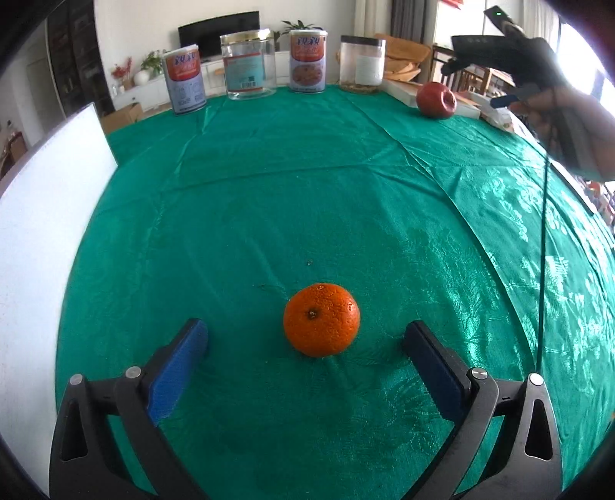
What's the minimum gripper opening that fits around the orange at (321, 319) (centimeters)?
3.3 cm
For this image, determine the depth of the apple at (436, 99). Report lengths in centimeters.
26.6 cm
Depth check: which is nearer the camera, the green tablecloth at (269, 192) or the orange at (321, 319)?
the orange
